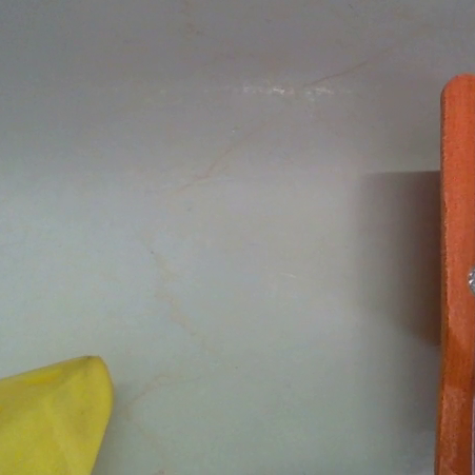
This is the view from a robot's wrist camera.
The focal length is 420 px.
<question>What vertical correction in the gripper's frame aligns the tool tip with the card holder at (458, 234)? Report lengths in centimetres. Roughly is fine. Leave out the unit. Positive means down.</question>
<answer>-3</answer>
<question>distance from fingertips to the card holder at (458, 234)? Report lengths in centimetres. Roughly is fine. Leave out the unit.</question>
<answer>5</answer>
